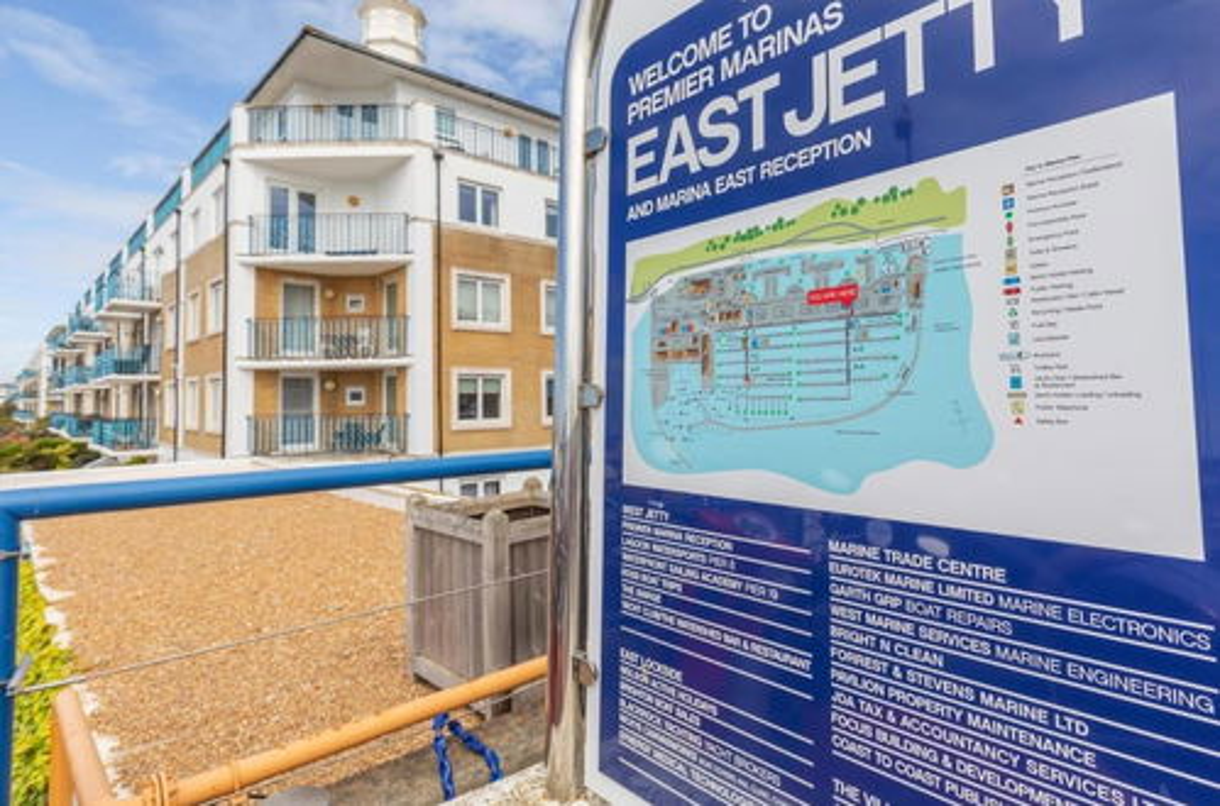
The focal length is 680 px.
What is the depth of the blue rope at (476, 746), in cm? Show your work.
Opposite edges: (436, 716), (455, 797)
Actual span ≈ 27.2 cm
Span in the image = √((455 − 436)² + (797 − 716)²) = 83 px
Depth = focal length × actual span / span in the image = 680 × 27.2 / 83 = 222.8 cm
